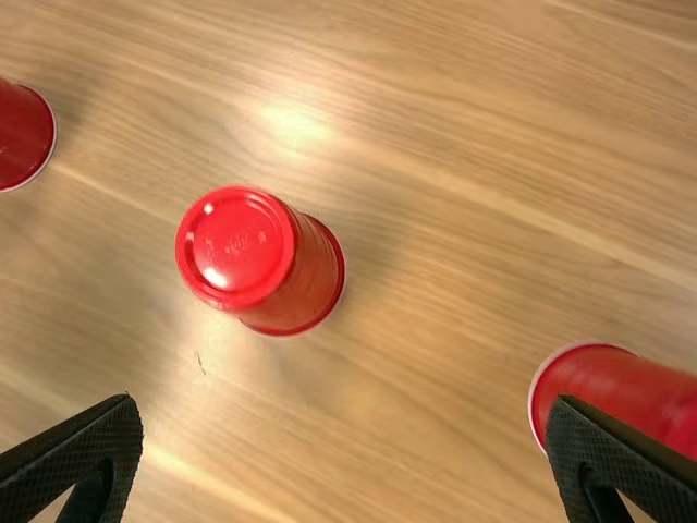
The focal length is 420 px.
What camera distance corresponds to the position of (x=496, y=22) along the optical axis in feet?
1.090

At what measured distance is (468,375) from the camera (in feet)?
0.985

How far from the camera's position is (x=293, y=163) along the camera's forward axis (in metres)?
0.330

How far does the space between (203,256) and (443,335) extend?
18.0cm

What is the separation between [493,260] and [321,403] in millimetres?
163

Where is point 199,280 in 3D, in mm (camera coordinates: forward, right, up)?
(207, -70, -8)

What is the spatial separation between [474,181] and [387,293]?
107 mm

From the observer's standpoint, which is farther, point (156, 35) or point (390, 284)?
point (156, 35)

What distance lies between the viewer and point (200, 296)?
20.8 cm

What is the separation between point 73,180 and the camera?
34.3 centimetres

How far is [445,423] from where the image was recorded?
297mm

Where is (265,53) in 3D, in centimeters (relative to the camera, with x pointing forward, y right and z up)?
(34.4, -6.3, 17.2)

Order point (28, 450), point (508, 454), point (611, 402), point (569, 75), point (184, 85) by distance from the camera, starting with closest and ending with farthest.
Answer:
point (28, 450)
point (611, 402)
point (508, 454)
point (569, 75)
point (184, 85)

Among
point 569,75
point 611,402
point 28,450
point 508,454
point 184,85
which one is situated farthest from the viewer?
point 184,85

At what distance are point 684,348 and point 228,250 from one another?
0.314 meters

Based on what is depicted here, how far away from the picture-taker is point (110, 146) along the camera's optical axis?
345 millimetres

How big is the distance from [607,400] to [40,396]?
38.9cm

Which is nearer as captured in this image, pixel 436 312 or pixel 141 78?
pixel 436 312

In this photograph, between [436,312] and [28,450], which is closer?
[28,450]

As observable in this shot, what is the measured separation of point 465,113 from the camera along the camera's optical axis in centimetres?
32.5

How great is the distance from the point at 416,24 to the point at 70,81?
29.4 cm

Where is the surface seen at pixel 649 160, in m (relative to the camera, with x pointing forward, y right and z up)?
(0.310, 0.228, 0.076)

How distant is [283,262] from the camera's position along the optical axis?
20.5cm
